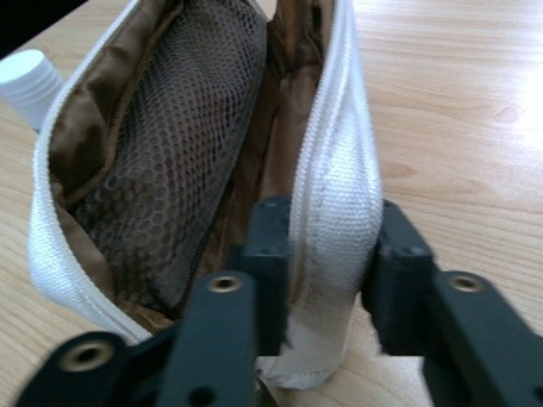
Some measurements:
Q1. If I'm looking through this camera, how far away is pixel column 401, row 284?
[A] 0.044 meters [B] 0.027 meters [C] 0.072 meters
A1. C

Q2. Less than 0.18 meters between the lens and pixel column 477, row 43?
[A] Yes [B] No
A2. B

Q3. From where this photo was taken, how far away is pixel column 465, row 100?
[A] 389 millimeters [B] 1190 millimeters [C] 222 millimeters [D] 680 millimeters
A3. C

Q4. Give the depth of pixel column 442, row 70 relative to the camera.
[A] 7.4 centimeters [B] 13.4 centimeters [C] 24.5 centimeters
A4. C

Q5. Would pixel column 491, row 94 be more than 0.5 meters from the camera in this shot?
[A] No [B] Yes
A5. A

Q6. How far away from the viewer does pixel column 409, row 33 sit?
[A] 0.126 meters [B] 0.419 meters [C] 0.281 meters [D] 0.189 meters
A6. C

